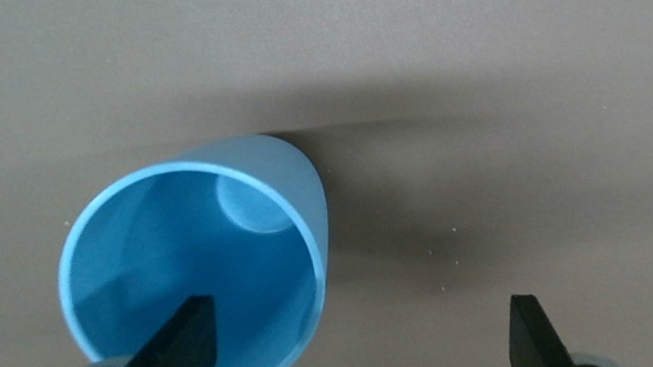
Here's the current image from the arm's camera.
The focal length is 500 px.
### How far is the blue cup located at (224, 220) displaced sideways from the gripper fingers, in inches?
Left 3.0 inches.

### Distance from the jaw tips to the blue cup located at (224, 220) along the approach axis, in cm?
8.9 centimeters.

